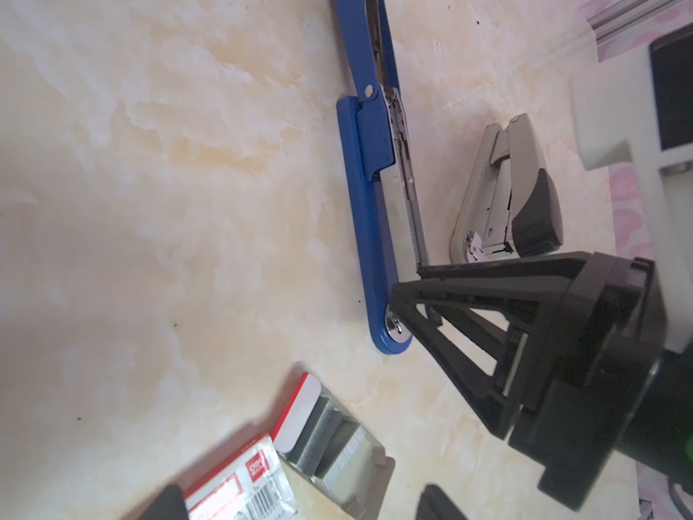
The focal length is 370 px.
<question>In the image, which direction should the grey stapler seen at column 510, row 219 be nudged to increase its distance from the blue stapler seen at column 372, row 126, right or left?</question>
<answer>right</answer>
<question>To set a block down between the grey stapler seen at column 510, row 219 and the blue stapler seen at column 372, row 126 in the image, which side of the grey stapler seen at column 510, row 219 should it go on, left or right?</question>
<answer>left</answer>
